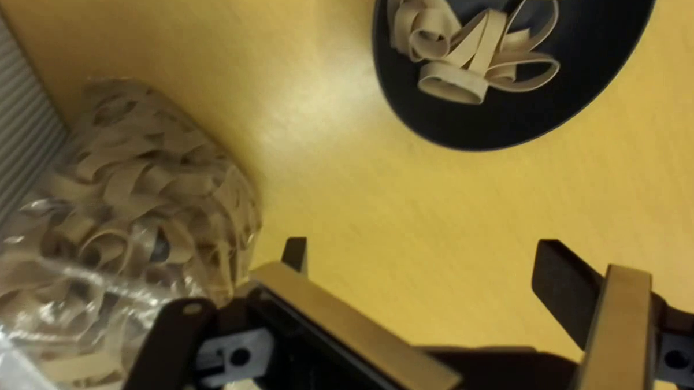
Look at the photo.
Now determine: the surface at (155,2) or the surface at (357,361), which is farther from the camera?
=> surface at (155,2)
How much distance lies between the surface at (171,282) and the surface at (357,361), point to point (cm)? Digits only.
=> 15.4
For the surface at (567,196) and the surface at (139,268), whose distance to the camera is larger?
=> surface at (567,196)
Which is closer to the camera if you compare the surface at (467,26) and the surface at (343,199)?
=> surface at (467,26)
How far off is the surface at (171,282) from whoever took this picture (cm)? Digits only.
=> 20.7
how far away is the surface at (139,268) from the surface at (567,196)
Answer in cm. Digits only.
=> 38.9
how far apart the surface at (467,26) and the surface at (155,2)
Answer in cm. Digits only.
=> 21.6
